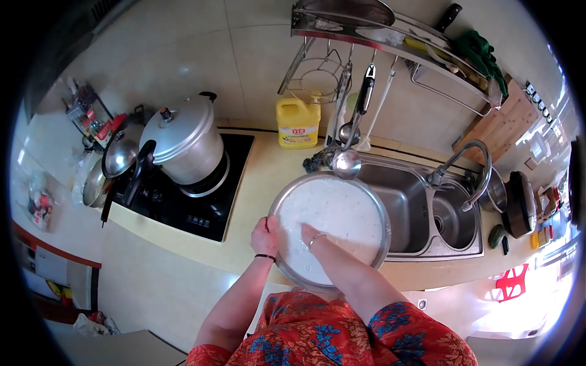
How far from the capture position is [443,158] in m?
0.695

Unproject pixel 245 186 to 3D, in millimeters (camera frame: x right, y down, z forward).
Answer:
(-183, 9, 662)

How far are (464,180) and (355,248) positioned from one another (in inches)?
29.74

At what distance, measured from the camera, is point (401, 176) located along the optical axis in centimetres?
76.1

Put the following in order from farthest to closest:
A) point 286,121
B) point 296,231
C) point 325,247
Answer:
point 286,121, point 296,231, point 325,247

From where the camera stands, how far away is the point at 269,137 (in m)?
0.751

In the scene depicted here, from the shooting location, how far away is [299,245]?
0.476m

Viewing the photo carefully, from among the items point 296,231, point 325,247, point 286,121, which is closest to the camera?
point 325,247

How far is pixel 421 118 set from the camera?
57.9 centimetres

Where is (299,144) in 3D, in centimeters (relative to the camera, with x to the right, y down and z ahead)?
(1.1, -14.9, 69.3)

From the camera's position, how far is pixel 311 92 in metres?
0.516

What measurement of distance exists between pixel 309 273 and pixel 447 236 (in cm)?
77.9

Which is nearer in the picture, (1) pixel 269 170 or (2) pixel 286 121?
(2) pixel 286 121

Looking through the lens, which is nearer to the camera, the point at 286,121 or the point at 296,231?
the point at 296,231

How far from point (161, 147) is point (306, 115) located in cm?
44.7

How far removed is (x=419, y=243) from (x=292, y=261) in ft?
1.693

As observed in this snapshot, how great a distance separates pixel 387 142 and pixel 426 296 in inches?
54.08

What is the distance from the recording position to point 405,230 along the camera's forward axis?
2.451 feet

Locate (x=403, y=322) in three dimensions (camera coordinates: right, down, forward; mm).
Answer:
(145, 189, 173)

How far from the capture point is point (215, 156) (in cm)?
54.1

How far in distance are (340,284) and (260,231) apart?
23.0 centimetres

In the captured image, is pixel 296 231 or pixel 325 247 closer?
pixel 325 247

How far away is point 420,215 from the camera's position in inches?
26.37
